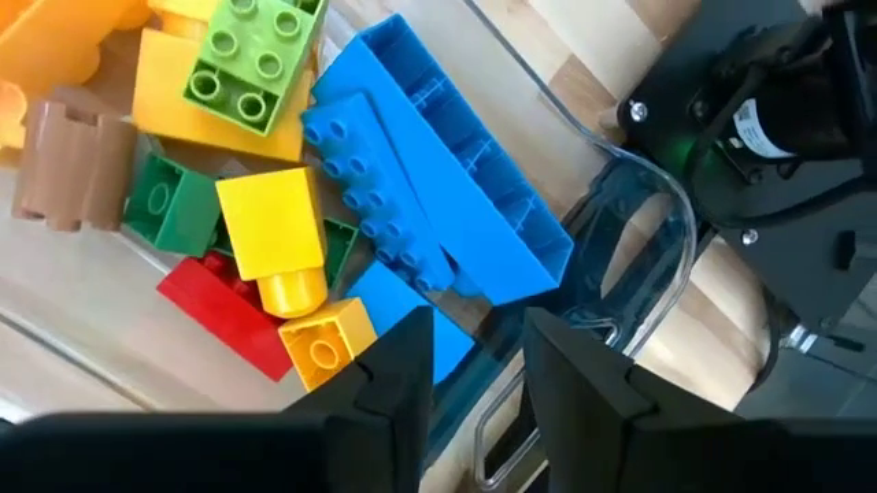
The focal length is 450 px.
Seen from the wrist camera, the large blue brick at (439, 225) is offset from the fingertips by 10 mm left.
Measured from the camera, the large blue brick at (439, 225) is 190 mm away.
